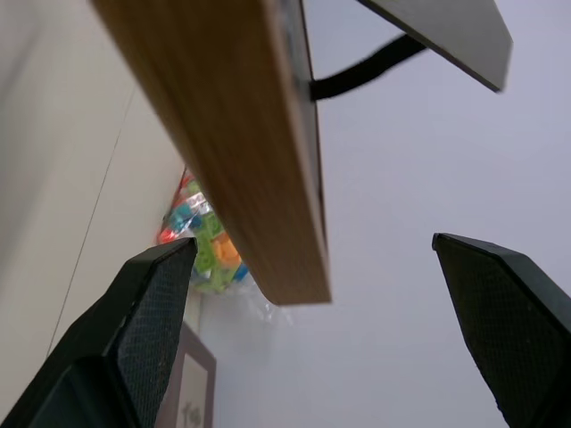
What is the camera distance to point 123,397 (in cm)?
6.2

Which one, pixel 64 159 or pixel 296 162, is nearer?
pixel 296 162

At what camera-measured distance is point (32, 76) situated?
26.9cm

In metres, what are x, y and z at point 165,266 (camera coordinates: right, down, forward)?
(-0.025, 0.012, 0.077)

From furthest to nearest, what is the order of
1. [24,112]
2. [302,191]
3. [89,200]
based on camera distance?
1. [89,200]
2. [24,112]
3. [302,191]

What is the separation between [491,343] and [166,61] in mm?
88

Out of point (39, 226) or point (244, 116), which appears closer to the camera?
point (244, 116)

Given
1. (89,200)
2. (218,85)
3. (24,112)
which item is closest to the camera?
(218,85)

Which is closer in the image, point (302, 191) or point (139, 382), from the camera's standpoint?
point (139, 382)

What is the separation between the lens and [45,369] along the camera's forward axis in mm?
57

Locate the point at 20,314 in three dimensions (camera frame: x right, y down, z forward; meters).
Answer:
(-0.188, 0.073, 0.252)

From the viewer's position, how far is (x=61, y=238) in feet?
0.985

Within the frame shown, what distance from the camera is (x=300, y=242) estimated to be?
0.105 metres

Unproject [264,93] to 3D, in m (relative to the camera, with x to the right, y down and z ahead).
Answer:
(-0.003, -0.023, 0.066)

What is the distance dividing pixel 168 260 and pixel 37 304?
25.7 cm

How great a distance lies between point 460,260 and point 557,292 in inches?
0.93

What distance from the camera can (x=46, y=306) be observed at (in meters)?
0.281

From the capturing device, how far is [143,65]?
6.1 centimetres

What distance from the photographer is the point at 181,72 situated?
0.063 m

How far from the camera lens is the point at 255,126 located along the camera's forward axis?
70mm

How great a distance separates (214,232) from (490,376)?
45.7 centimetres

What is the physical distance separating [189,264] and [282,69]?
0.056 meters
